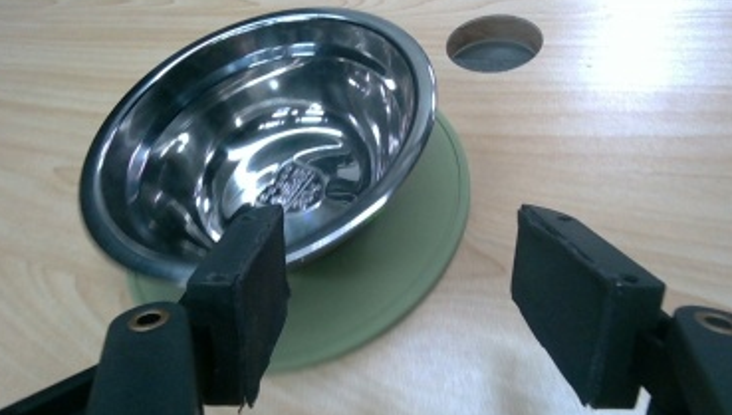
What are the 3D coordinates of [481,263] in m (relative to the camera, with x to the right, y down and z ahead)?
(0.043, 0.021, 0.162)

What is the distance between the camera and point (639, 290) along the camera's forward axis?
68mm

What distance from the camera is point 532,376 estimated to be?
0.14 meters

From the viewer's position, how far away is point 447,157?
0.621 ft

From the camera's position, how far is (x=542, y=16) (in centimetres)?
23.6

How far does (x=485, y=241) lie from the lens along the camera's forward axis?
0.548 ft

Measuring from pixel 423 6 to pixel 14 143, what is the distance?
0.28 m

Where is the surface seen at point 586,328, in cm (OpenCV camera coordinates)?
(3.9, 2.1, 7.5)

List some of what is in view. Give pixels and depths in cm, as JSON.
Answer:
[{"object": "round green mat", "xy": [379, 282], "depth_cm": 16.2}, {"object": "shiny steel bowl", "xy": [260, 138], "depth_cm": 20.7}]

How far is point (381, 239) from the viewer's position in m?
0.17

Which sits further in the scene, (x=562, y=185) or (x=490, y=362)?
(x=562, y=185)

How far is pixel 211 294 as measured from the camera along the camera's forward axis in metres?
0.07

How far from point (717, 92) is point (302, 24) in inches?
7.13

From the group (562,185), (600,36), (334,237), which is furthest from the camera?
(600,36)

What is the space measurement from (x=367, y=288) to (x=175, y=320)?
0.10 meters

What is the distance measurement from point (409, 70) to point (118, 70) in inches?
9.59

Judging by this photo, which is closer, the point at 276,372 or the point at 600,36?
the point at 276,372

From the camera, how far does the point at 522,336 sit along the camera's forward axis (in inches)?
5.67
